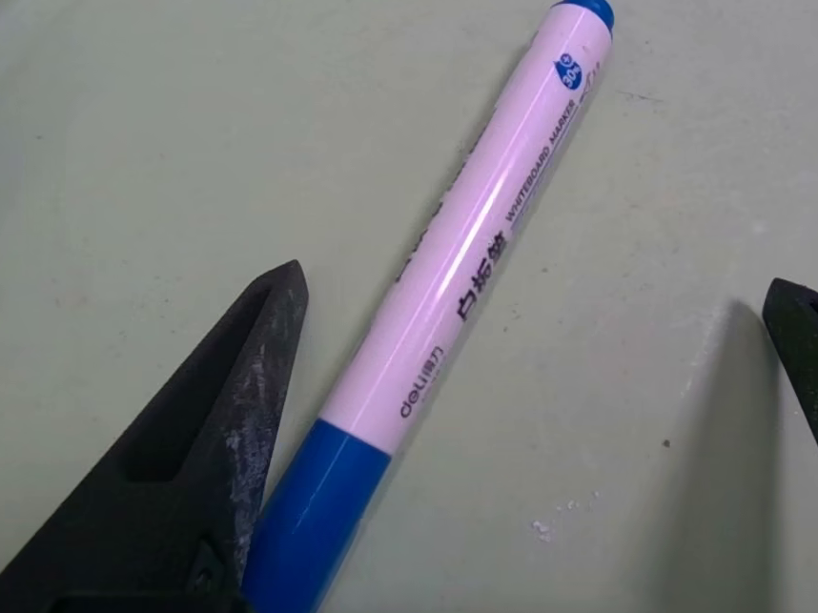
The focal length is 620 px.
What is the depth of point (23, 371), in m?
0.10
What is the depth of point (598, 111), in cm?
12.5
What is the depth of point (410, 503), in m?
0.10
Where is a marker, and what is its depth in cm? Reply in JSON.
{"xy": [439, 290], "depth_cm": 10.5}
